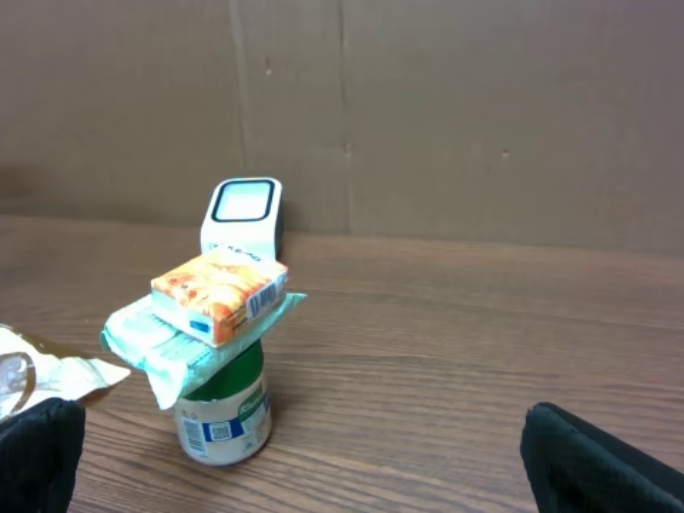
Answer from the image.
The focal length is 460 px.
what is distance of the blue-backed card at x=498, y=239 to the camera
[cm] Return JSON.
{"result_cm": null}

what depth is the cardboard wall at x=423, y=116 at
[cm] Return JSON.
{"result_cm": 56.8}

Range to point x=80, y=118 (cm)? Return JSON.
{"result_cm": 70.1}

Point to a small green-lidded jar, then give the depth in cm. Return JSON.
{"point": [221, 411], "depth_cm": 28.4}

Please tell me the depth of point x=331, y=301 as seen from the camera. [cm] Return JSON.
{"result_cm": 49.5}

